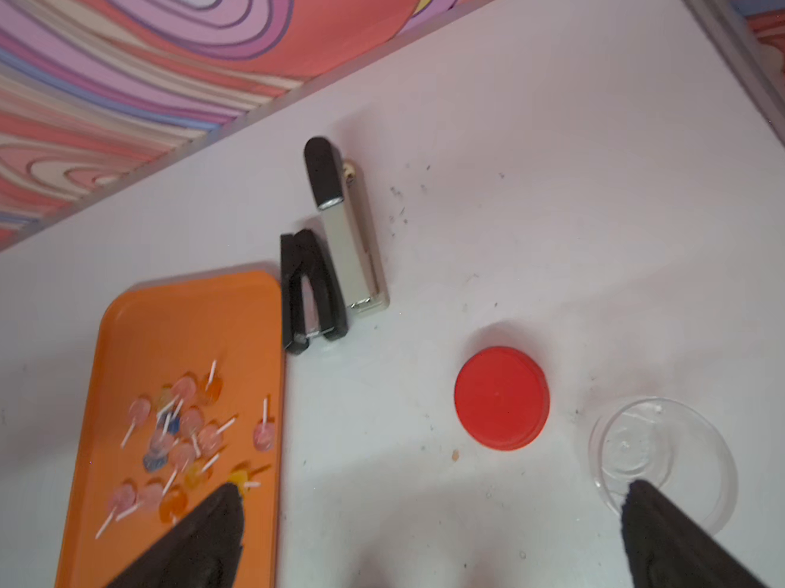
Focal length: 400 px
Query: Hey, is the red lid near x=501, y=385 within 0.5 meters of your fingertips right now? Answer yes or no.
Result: yes
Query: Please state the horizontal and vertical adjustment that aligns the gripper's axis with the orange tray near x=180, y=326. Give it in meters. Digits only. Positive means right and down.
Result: -0.271, 0.142
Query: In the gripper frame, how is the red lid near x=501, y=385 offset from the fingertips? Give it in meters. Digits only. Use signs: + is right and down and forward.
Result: 0.046, 0.112, 0.170
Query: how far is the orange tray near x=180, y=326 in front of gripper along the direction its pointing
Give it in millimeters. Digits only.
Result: 288
